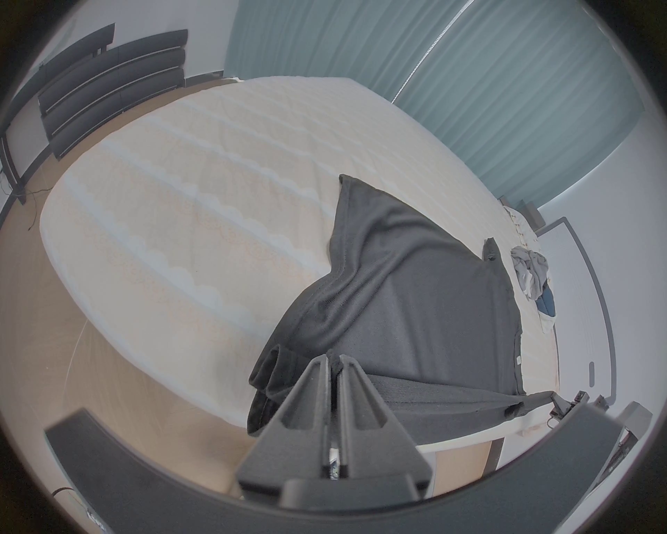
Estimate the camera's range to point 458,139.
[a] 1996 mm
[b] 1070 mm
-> [b] 1070 mm
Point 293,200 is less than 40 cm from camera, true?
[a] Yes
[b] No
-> [a] Yes
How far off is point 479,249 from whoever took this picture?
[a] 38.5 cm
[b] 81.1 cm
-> [a] 38.5 cm
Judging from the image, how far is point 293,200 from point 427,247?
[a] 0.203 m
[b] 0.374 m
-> [a] 0.203 m
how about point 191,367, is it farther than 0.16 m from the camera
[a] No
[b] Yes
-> [a] No
